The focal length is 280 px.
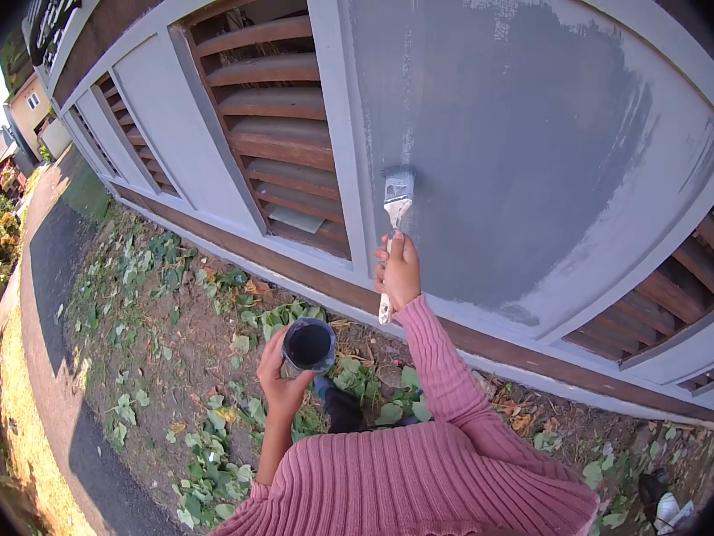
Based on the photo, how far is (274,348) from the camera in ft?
1.101

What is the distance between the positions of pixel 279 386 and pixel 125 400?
183.8cm

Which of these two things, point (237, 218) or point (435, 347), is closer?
point (435, 347)

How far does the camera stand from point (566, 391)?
0.969m

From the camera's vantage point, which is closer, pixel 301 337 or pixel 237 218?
pixel 301 337

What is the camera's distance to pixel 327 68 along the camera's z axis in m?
0.324

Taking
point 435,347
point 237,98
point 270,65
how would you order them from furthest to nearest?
point 237,98 > point 270,65 > point 435,347

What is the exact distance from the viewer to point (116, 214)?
6.969 feet

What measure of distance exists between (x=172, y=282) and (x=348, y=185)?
1.644 m

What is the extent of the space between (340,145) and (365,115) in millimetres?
79

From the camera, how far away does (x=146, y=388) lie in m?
1.236

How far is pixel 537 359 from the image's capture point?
33.05 inches

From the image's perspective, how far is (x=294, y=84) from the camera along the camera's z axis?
551mm

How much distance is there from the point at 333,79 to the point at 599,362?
116.2 cm

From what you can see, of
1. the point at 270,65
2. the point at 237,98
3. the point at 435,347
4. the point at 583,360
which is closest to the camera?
the point at 435,347

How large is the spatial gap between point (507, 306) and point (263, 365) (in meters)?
0.603

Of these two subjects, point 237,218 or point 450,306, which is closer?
point 450,306

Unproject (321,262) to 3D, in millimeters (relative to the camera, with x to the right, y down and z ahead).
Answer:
(-119, -19, 932)

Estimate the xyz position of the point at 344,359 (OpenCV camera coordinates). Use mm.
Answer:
(-59, 449, 1293)

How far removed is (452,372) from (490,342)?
0.695 meters

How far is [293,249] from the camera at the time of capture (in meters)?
0.951

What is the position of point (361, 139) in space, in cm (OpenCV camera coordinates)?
(0.7, -21.9, 43.3)

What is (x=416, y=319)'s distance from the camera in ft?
1.103
